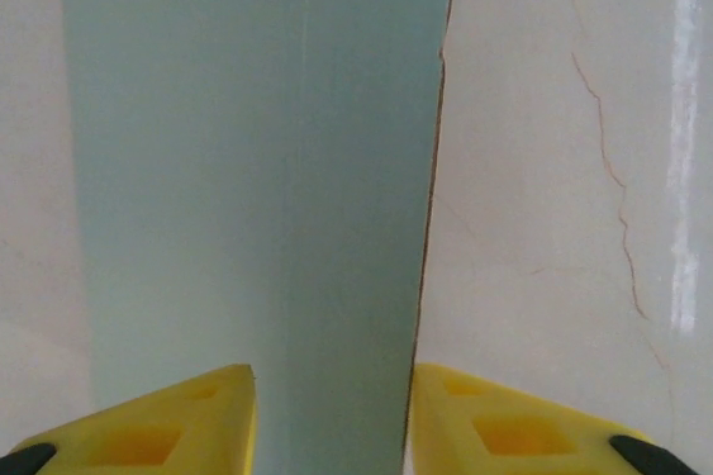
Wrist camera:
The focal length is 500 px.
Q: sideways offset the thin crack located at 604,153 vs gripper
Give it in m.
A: I'd say 0.094 metres right.
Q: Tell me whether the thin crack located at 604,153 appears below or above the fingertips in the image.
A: The thin crack located at 604,153 appears above the fingertips in the image.
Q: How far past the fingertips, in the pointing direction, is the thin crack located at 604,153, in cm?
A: Approx. 9.0 centimetres.
